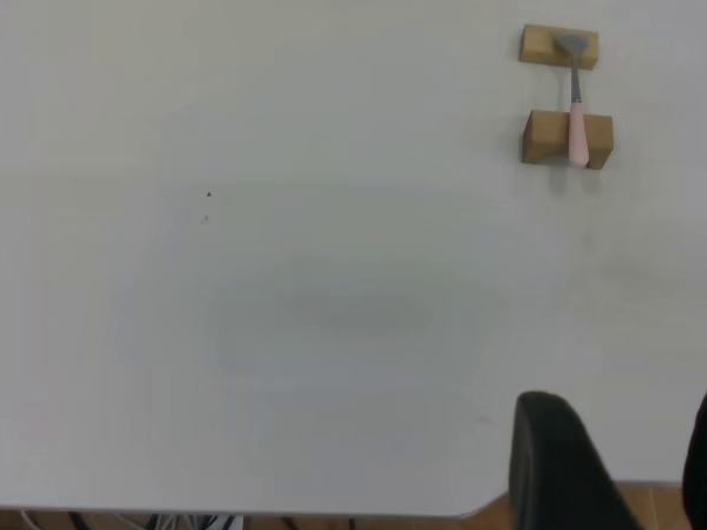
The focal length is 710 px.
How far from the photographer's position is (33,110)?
23.03 inches

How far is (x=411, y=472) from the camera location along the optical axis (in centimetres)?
45.2

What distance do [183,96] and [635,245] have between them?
37.3 centimetres

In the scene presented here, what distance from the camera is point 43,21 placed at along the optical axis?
2.072 ft

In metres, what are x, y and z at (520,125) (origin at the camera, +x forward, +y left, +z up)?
(0.583, -0.135, 0.113)

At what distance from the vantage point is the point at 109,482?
0.447 metres

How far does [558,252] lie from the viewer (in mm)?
528

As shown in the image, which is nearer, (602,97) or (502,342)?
(502,342)

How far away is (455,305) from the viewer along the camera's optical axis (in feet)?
1.661

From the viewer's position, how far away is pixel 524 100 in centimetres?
59.6

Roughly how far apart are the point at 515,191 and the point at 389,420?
0.679ft

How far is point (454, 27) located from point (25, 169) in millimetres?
373

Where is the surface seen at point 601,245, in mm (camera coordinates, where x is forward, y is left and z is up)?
(531, -183, 15)

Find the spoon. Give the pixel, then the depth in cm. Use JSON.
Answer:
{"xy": [577, 108], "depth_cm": 54.8}

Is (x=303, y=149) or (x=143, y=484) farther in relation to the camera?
(x=303, y=149)

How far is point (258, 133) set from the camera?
0.577 meters

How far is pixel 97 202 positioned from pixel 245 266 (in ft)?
0.411

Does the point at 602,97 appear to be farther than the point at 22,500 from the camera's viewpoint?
Yes
